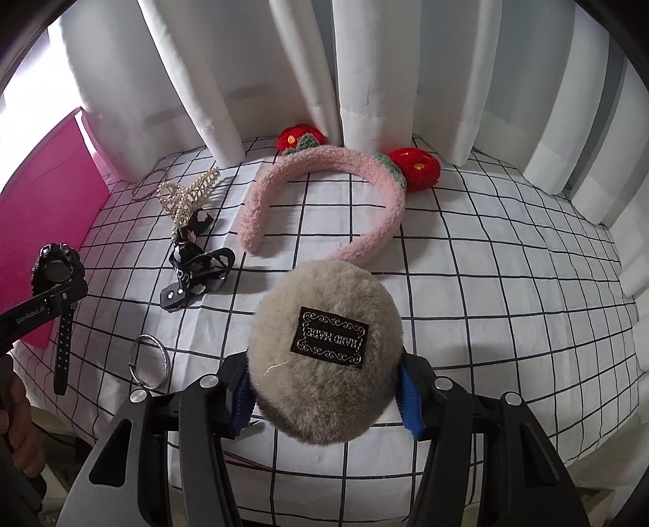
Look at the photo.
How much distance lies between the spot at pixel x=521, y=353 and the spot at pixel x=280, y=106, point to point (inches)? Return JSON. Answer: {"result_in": 15.6}
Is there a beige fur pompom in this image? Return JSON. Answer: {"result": true}
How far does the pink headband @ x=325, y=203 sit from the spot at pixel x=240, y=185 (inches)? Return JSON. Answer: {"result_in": 4.2}
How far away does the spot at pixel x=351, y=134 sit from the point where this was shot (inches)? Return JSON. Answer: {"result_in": 9.9}
